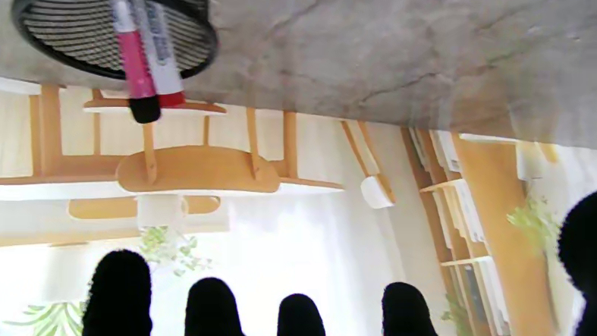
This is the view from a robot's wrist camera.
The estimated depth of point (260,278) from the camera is 17.5 inches.
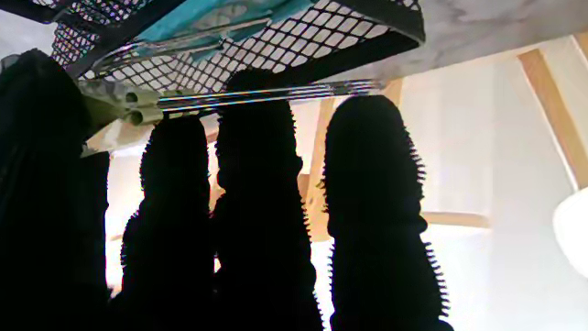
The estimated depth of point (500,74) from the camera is 13.9 inches.
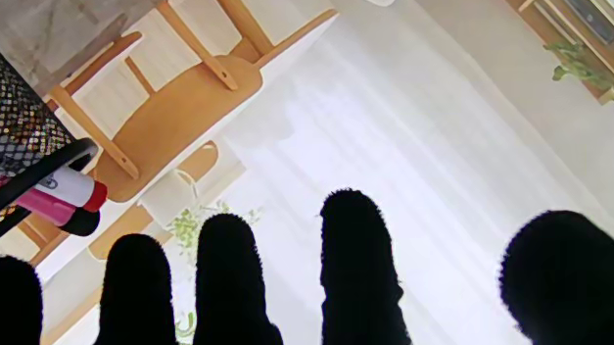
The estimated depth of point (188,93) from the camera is 18.5 inches.
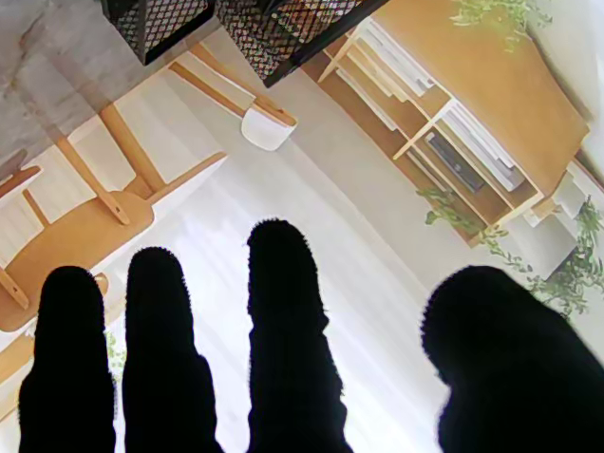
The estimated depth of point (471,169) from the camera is 22.9 inches.
